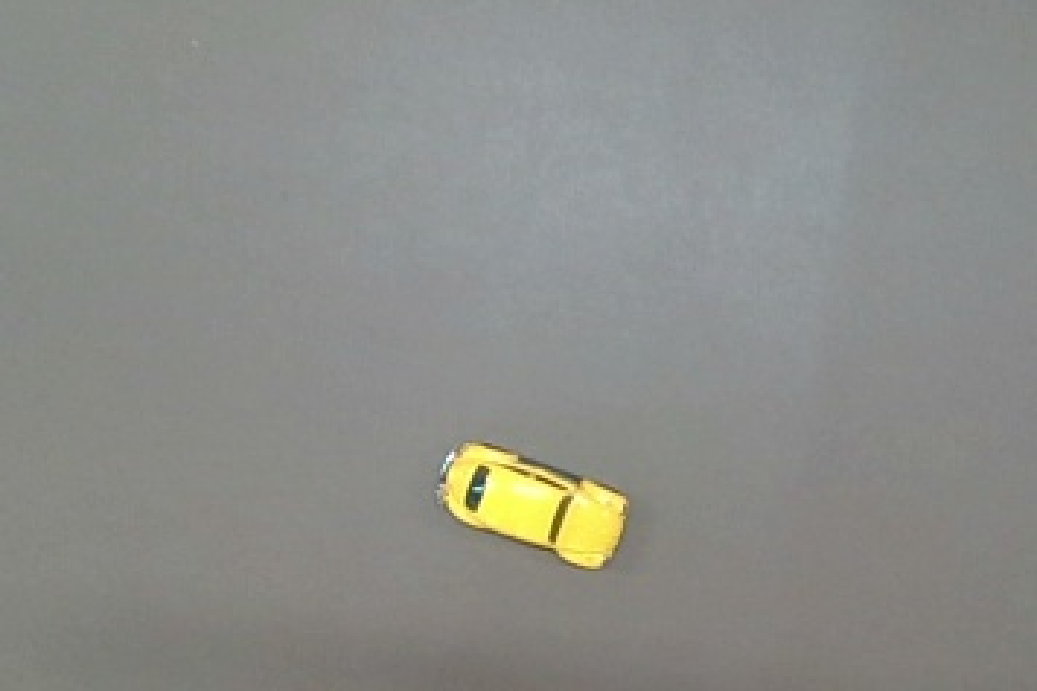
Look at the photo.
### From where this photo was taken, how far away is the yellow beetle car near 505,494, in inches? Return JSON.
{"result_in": 25.0}

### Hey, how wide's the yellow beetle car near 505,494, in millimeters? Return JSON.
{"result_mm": 43}

